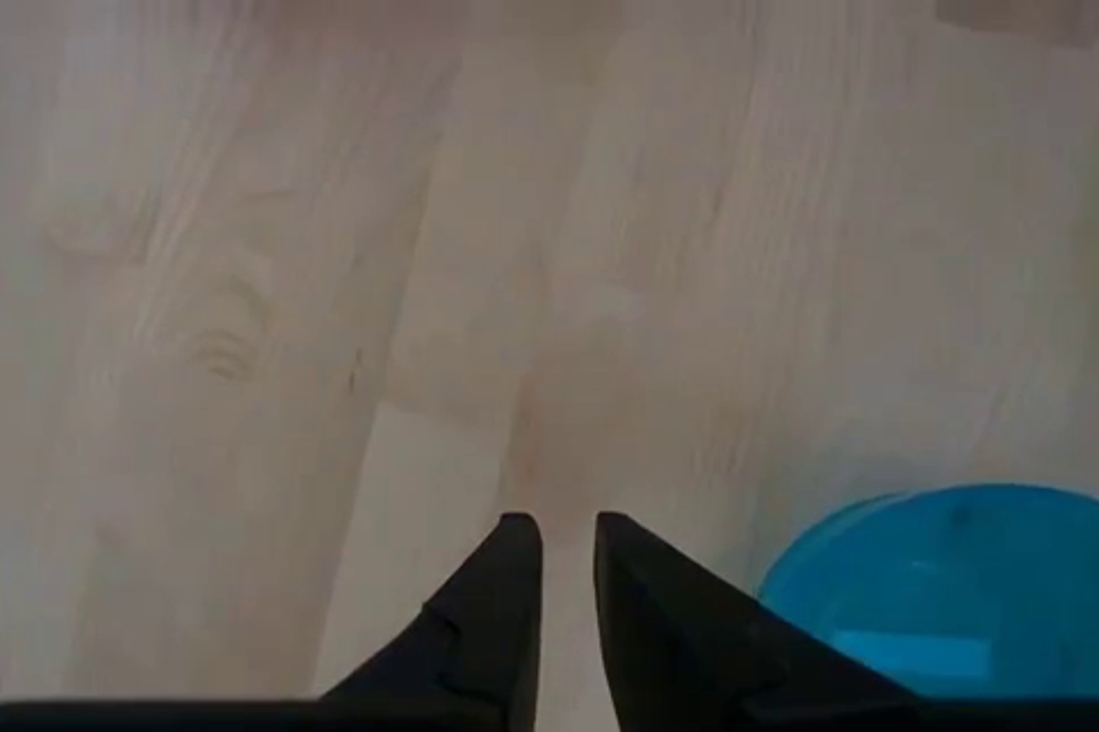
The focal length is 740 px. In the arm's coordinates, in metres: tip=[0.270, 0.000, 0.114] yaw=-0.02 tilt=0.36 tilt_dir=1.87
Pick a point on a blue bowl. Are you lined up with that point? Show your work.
Blue bowl: pixel (1004, 591)
Spot straight below the gripper: (585, 475)
Gap right in the picture ≈ 0.123 m
Gap up in the picture ≈ -0.033 m
Picture right, in the arm's axes = (cos(yaw), sin(yaw)) = (cos(-0.02), sin(-0.02)) = (1.000, -0.020)
Picture up, in the arm's axes = (-sin(yaw), cos(yaw)) = (0.020, 1.000)
Move = gap right · picture right + gap up · picture up = 0.123 · (1.000, -0.020) + (-0.033) · (0.020, 1.000) = (0.122, -0.035) m
Target = tip + move = (0.270, 0.000) + (0.122, -0.035) = (0.392, -0.035) m
Length of the move = √(0.122² + (-0.035)²) = 0.127 m
Lined up (within 0.02 m)? 0.127 ≥ 0.02, so no
